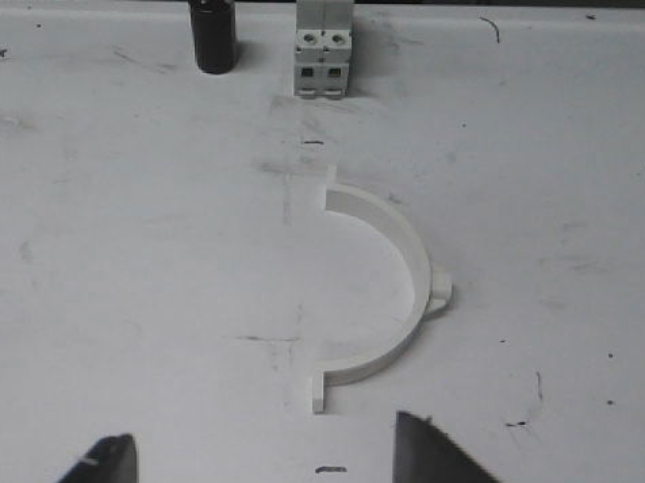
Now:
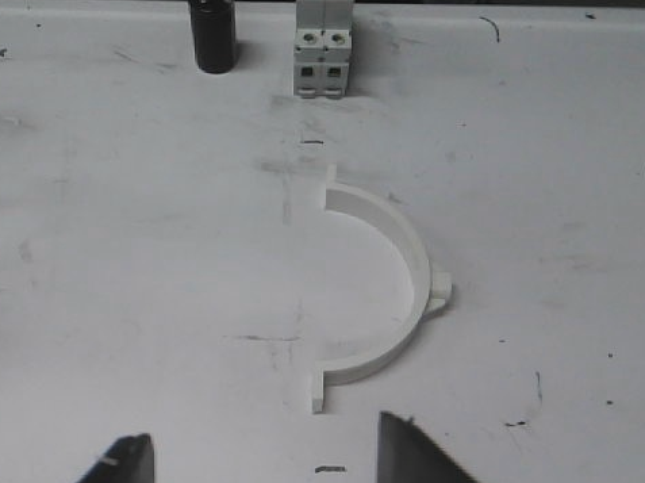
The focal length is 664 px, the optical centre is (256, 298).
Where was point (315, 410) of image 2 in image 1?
[316, 411]
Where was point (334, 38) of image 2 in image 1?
[334, 39]
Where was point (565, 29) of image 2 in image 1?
[565, 29]
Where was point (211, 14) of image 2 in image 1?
[211, 14]
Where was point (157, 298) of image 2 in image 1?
[157, 298]
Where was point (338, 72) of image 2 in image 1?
[338, 72]
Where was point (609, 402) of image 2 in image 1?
[609, 402]
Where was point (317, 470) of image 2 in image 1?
[317, 470]
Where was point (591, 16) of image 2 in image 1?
[591, 17]
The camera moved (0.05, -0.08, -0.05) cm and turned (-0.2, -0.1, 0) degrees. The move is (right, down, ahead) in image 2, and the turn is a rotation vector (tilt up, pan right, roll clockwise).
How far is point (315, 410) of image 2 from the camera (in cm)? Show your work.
Match in image 1: (316, 411)
Lens distortion: small
With the camera's turn undone = (316, 411) rotated by (0.2, 0.1, 0) degrees = (317, 409)
Shift in x = 317 - 315 = 2 px, too small to triangulate
Estimated depth ≈ 34.6 cm
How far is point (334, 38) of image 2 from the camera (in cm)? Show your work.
Match in image 1: (334, 39)
Lens distortion: small
With the camera's turn undone = (334, 39) rotated by (0.2, 0.1, 0) degrees = (335, 36)
Shift in y = 36 - 38 = -2 px, too small to triangulate
Estimated depth ≈ 42.4 cm
